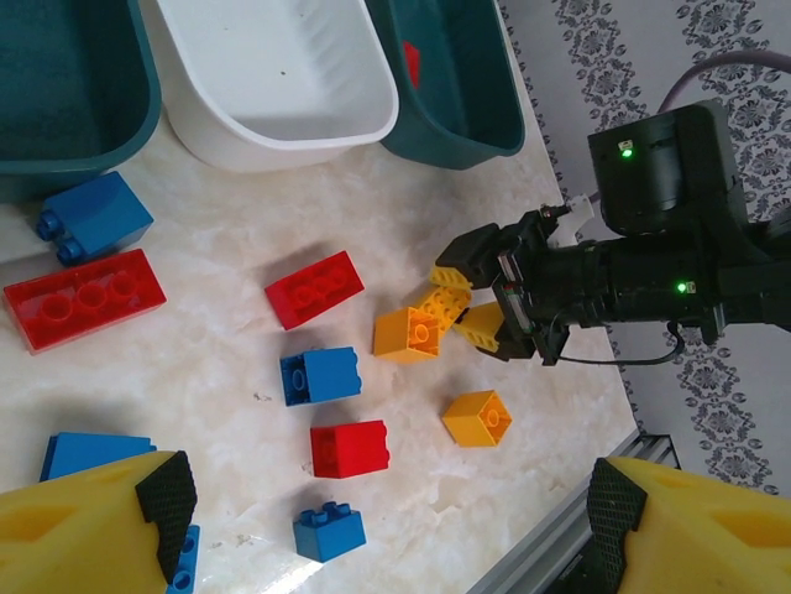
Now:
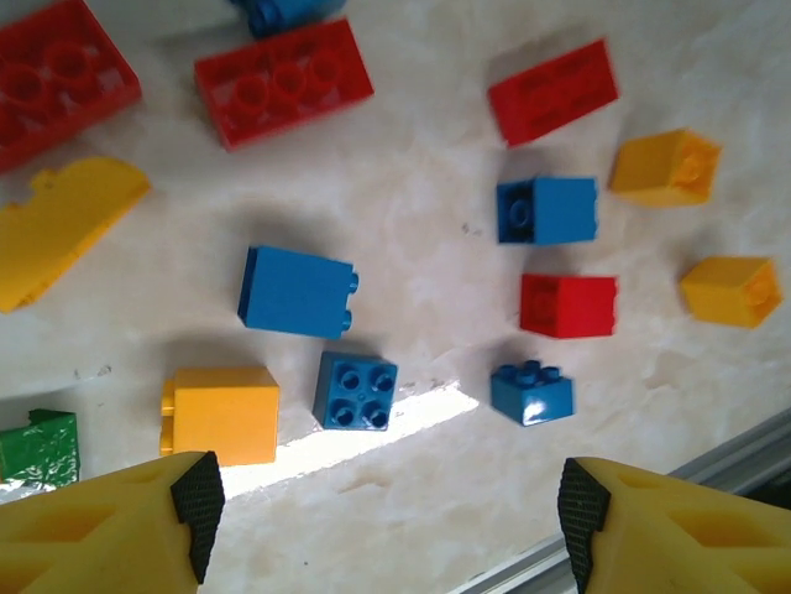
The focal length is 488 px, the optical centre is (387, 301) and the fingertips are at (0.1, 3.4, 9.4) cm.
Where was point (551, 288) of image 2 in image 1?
[331, 436]
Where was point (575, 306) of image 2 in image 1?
[351, 448]
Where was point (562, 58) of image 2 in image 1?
[315, 265]
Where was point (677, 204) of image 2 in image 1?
[424, 359]
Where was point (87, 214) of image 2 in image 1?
out of view
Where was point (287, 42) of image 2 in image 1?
[90, 268]
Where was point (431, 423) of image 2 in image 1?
[240, 580]
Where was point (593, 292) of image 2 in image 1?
[365, 434]
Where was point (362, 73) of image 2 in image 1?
[156, 286]
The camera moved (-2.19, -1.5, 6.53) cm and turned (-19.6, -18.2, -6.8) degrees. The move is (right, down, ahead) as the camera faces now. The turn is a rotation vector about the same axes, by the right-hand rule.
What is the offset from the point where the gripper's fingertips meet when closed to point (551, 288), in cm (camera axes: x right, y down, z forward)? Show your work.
Same point in image 1: (331, 436)
Lens distortion: small
Without the rotation = (331, 436) rotated by (19.6, 18.2, 6.8) degrees = (483, 267)
Parallax in x = 483 - 551 = -68 px
Pixels from centre = 483 - 387 = 96 px
Depth = (focal length * move right - pixels from centre * move ahead) / parallax = (488 * (-2.19) - 96 * 6.53) / (-68) = (-1068.72 - 626.88) / (-68) = -1695.6 / (-68) = 24.9 cm
Right of the camera = (x - centre x) * depth / focal length = (551 - 387) * 24.9 / 488 = 8.4 cm
Down from the camera = (y - centre y) * depth / focal length = (288 - 301) * 24.9 / 488 = -0.7 cm
Offset = (right, down, depth) - fingertips = (8.4, -0.7, 24.9) - (0.1, 3.4, 9.4) = (8.3, -4.1, 15.5) cm
Is that point where the fingertips would close? no
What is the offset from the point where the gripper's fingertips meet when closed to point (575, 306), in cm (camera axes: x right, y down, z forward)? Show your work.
Same point in image 1: (351, 448)
Lens distortion: small
Without the rotation = (351, 448) rotated by (19.6, 18.2, 6.8) degrees = (501, 281)
Parallax in x = 501 - 575 = -74 px
Pixels from centre = 501 - 387 = 114 px
Depth = (focal length * move right - pixels from centre * move ahead) / parallax = (488 * (-2.19) - 114 * 6.53) / (-74) = (-1068.72 - 744.42) / (-74) = -1813.14 / (-74) = 24.5 cm
Right of the camera = (x - centre x) * depth / focal length = (575 - 387) * 24.5 / 488 = 9.4 cm
Down from the camera = (y - centre y) * depth / focal length = (306 - 301) * 24.5 / 488 = 0.3 cm
Offset = (right, down, depth) - fingertips = (9.4, 0.3, 24.5) - (0.1, 3.4, 9.4) = (9.3, -3.1, 15.1) cm
Is that point where the fingertips would close? no
